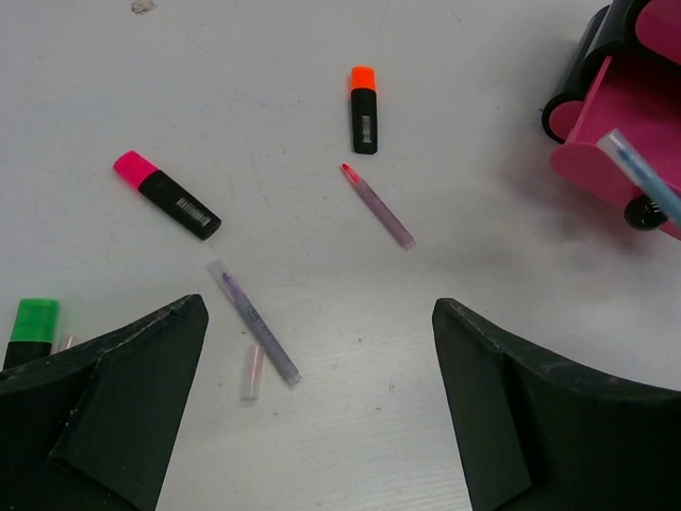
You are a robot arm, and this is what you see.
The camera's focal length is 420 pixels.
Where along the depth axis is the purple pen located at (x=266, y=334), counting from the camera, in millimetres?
roughly 332 millimetres
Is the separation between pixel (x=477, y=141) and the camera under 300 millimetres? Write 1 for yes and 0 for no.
0
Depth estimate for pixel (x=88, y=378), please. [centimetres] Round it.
roughly 8 centimetres
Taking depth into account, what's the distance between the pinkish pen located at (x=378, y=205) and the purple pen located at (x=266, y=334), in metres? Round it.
roughly 0.16 metres
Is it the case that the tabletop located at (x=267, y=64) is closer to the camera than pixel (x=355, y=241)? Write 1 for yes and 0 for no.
0
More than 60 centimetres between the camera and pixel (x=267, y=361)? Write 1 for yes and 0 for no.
0
